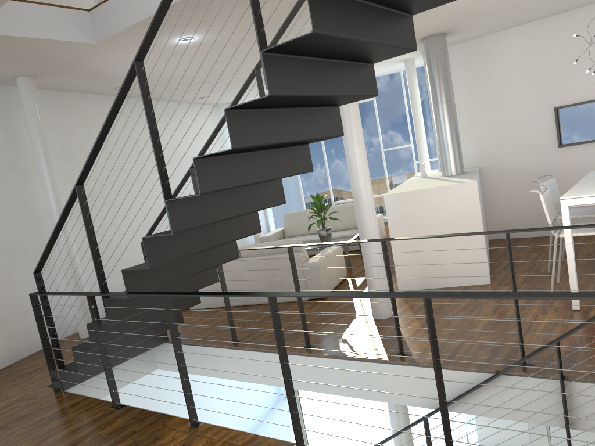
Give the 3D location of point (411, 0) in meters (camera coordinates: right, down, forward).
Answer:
(0.50, -1.03, 2.25)

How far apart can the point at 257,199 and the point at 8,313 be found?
2811mm

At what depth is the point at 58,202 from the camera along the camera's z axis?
15.3 ft

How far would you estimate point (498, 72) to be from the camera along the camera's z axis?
544 centimetres

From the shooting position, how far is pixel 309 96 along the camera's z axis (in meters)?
2.22

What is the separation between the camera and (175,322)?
102 inches

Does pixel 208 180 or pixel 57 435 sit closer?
pixel 208 180

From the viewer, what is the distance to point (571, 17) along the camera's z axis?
4960mm

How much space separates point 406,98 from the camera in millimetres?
8377

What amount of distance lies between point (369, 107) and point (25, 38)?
598cm

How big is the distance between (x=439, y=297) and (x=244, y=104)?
3.54ft

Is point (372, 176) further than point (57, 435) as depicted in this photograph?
Yes

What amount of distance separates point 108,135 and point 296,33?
252cm

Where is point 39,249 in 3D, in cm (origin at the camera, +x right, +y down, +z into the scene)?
(-241, 12, 482)

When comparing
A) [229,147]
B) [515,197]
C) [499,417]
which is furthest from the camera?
[229,147]

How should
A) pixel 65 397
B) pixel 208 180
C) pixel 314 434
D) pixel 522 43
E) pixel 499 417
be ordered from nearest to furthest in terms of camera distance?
pixel 208 180 < pixel 499 417 < pixel 65 397 < pixel 314 434 < pixel 522 43

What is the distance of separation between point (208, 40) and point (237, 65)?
47.3 inches

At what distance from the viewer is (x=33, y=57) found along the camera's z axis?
3998mm

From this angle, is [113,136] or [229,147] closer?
[113,136]

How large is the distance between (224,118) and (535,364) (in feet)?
7.57

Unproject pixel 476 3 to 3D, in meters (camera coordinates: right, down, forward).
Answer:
(1.40, -1.82, 4.02)

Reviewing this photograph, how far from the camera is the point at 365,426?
14.2 ft

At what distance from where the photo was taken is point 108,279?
5.61 m
